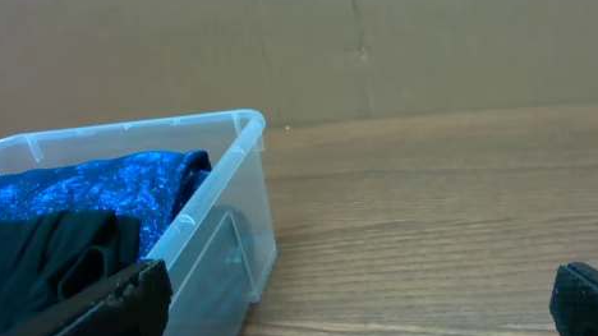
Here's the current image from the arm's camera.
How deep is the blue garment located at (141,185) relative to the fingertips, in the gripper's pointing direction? 17.8 centimeters
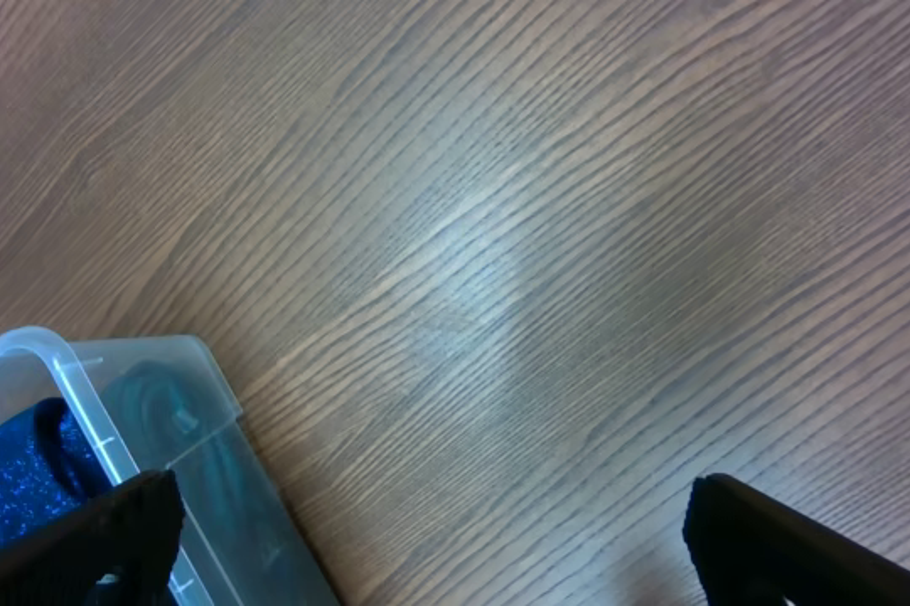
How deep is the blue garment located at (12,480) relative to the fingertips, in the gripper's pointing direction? 17.4 centimeters
